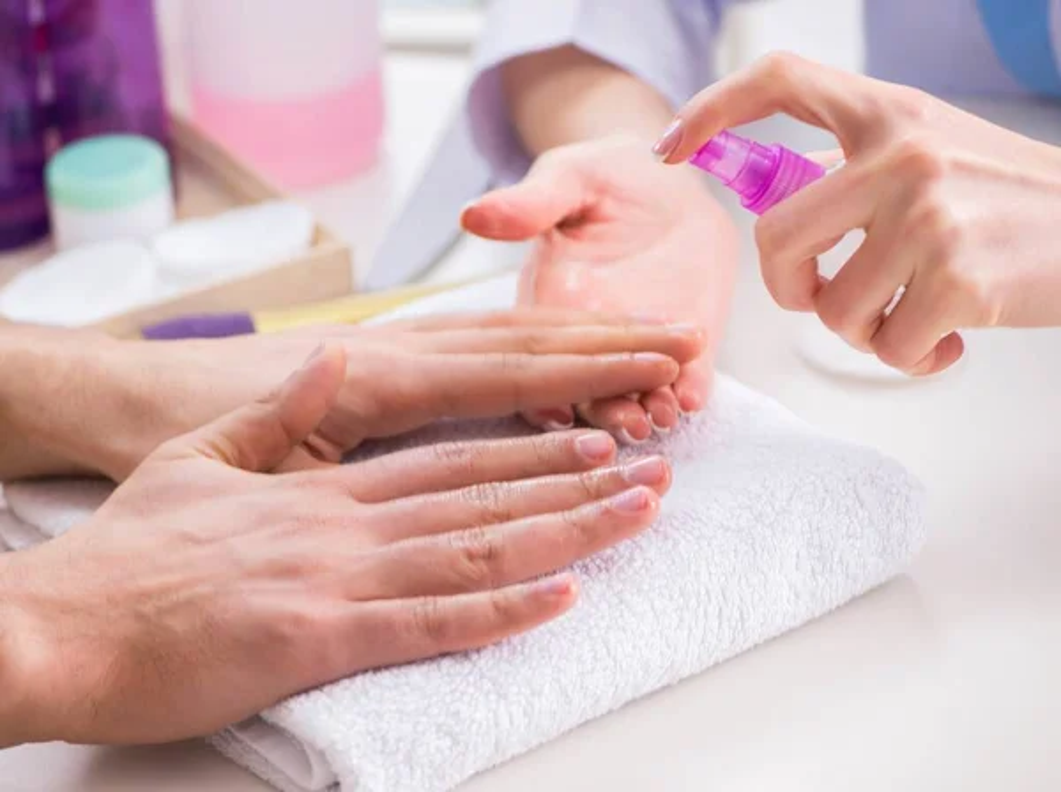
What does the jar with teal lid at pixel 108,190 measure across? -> I'd put it at 6.0 centimetres.
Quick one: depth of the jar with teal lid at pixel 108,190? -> 112.0 centimetres or so.
